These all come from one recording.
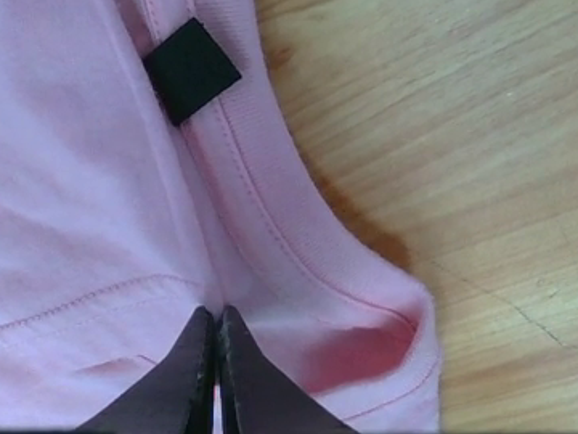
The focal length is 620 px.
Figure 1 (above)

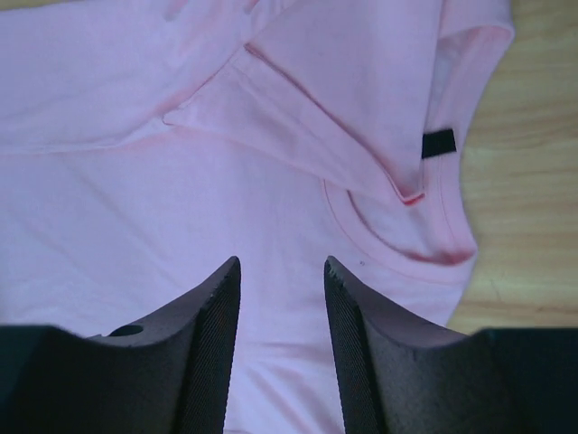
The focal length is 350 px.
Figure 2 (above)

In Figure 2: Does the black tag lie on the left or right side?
right
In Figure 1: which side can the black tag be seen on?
left
